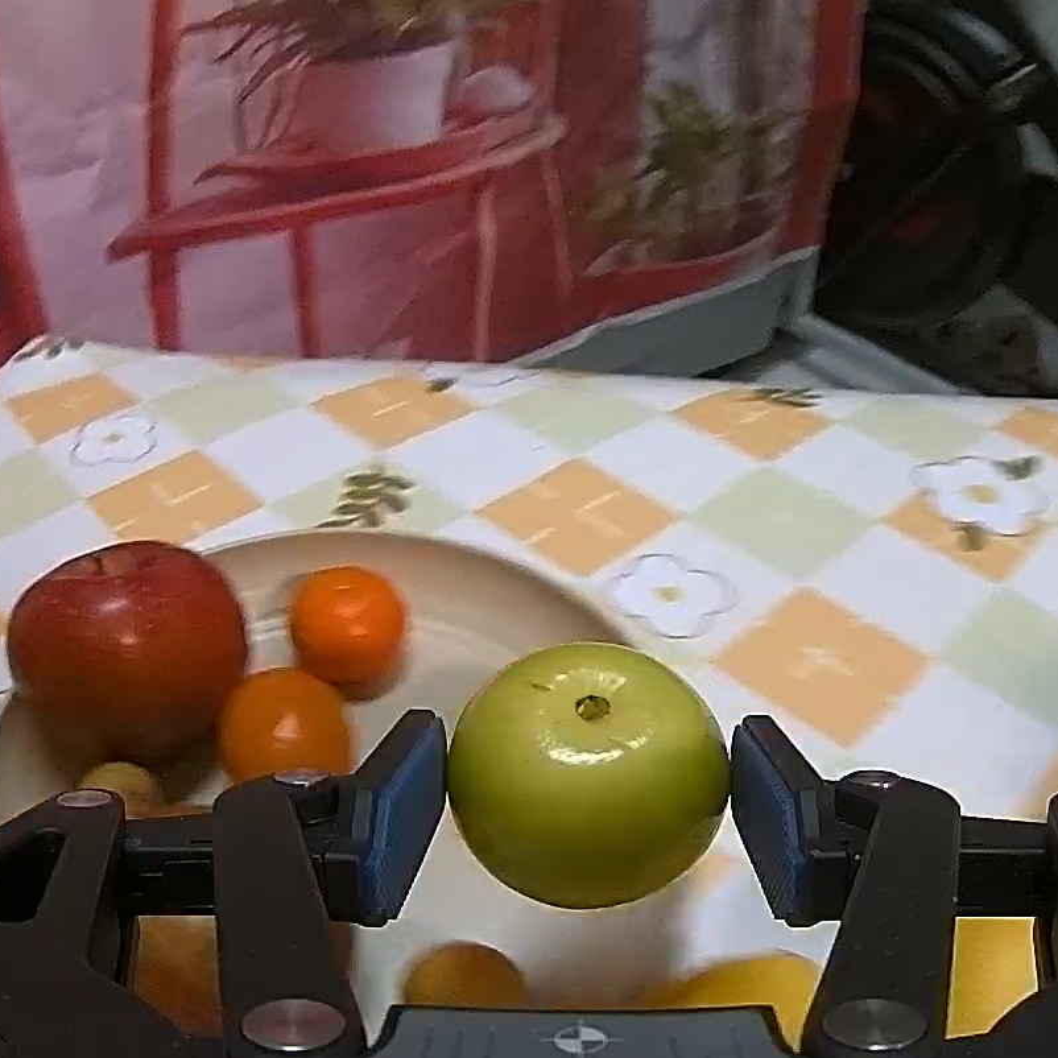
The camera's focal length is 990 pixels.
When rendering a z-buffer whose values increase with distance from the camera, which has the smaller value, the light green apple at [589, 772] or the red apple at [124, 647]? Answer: The light green apple
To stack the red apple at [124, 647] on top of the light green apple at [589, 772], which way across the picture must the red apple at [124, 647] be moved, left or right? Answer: Right
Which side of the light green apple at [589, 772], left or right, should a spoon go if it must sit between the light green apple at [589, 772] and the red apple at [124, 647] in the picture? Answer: Left
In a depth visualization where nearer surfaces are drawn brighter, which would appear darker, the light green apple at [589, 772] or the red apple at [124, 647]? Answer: The red apple
